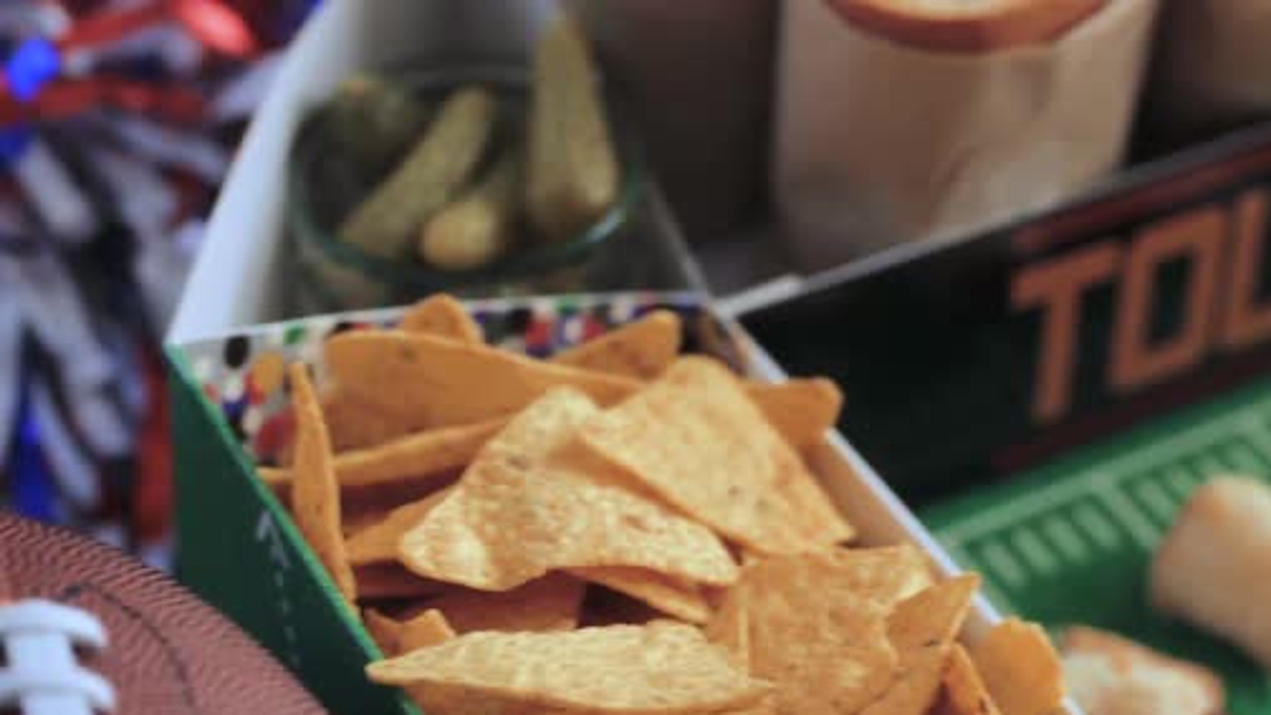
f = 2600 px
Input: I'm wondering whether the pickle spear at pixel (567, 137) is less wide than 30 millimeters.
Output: Yes
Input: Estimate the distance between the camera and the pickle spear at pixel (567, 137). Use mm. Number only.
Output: 518
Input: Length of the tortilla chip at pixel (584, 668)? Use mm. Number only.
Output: 62
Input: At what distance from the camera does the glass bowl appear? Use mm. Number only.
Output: 506
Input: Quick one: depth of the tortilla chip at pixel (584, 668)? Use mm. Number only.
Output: 409
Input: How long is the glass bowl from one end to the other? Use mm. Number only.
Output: 69
